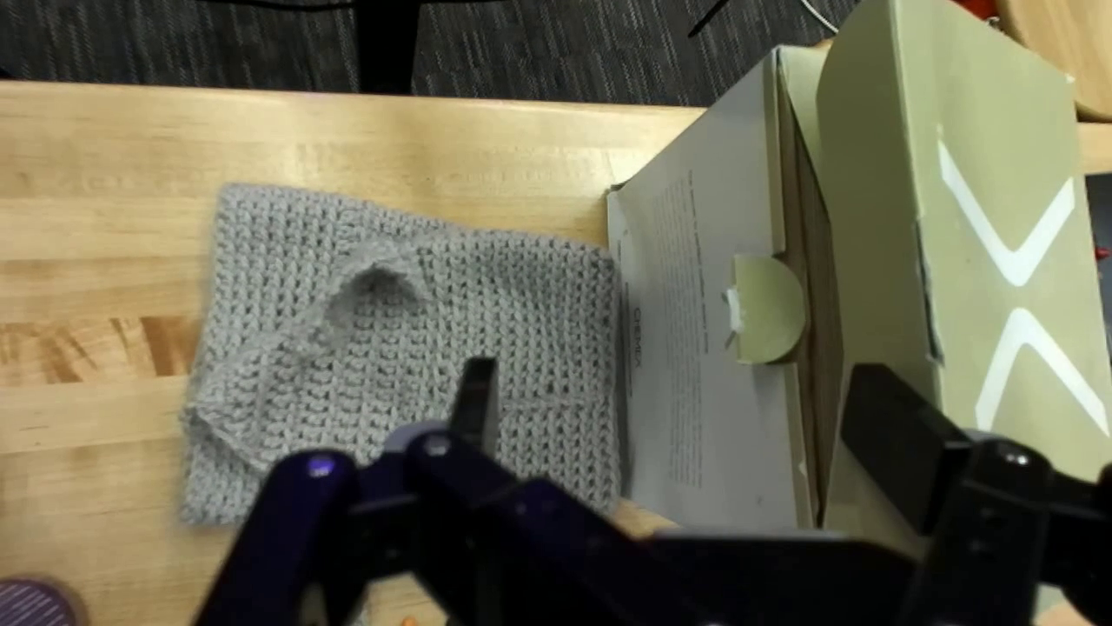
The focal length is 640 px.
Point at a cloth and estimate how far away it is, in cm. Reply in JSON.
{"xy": [408, 349], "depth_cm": 28.2}
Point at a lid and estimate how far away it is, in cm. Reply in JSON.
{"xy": [1012, 295], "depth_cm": 16.5}
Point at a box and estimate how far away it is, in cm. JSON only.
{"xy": [696, 330], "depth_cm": 22.8}
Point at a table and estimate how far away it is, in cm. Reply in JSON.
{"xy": [130, 140], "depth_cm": 28.1}
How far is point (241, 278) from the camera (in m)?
0.274
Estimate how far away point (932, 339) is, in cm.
14.1
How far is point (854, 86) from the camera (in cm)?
15.7
